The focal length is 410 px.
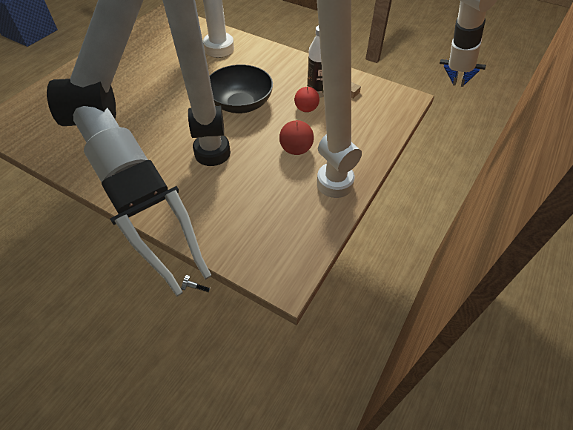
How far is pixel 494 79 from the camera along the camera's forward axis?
2.249 m

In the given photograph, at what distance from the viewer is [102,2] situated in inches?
20.76

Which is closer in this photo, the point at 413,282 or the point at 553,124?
the point at 553,124

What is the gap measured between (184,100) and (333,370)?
0.921 m

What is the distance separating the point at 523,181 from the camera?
0.411 m

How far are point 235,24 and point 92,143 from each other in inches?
91.16

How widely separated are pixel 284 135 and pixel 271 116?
15.1 cm

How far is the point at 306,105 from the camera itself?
3.361ft

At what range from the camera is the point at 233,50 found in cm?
122.2

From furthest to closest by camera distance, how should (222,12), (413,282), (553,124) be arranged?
1. (413,282)
2. (222,12)
3. (553,124)

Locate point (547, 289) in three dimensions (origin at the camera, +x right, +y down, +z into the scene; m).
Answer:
(0.940, 0.268, 1.481)

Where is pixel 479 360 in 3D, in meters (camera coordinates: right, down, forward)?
(0.621, 0.469, 1.326)

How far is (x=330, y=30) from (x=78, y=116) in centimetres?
36.4

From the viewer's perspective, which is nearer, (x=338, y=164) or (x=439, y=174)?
(x=338, y=164)

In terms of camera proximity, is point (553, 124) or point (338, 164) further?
point (338, 164)

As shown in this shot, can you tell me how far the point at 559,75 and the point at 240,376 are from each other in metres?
1.141

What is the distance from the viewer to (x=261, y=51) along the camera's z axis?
48.49 inches

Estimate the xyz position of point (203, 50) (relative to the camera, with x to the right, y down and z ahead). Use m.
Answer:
(-0.143, -0.284, 0.714)

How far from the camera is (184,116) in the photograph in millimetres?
1052

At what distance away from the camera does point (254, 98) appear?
1.090m

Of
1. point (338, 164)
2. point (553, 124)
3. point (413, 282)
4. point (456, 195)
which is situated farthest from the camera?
point (456, 195)

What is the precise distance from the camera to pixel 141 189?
535 millimetres

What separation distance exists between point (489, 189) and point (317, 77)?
0.535 m
